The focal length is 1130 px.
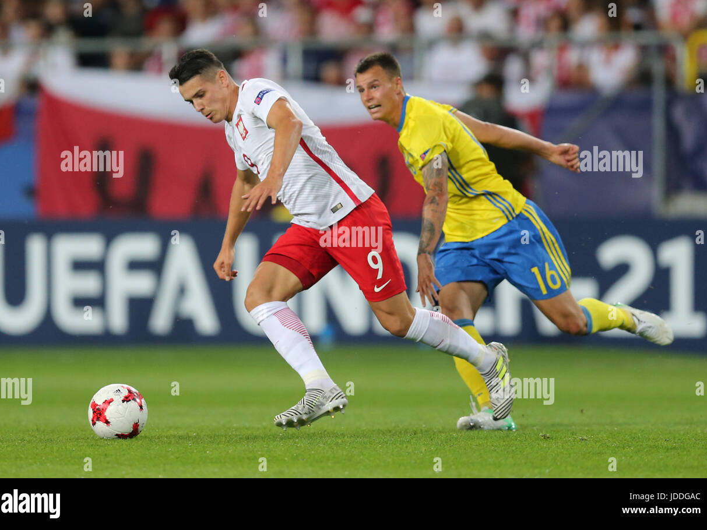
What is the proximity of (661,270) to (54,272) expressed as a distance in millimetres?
6896

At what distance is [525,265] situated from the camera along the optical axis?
24.0ft

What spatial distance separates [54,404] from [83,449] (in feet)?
9.10

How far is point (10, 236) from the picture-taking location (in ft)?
43.5

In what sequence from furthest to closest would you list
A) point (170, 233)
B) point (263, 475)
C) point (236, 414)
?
point (170, 233)
point (236, 414)
point (263, 475)

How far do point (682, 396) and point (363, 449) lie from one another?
4.11 m

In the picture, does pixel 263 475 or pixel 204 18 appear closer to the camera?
pixel 263 475

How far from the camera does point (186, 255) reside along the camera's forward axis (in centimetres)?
1311

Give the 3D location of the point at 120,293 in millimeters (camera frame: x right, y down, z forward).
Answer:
(-2702, 328, 13134)

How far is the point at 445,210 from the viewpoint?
6.78 metres

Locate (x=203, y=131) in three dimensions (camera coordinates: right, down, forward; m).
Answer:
(-1.84, -1.64, 13.94)

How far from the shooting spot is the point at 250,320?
42.8 ft

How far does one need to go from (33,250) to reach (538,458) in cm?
877

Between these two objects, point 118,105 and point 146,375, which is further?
point 118,105

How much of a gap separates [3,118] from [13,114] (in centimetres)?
14

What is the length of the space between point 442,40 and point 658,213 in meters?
3.26

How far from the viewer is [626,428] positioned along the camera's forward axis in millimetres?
7211

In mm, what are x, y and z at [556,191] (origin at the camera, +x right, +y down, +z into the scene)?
(2394, -868, 13349)

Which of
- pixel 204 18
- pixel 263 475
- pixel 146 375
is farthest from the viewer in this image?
pixel 204 18

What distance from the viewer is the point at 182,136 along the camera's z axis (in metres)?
14.0

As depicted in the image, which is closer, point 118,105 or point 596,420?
point 596,420

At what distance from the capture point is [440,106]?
7.20m

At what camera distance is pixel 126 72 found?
563 inches
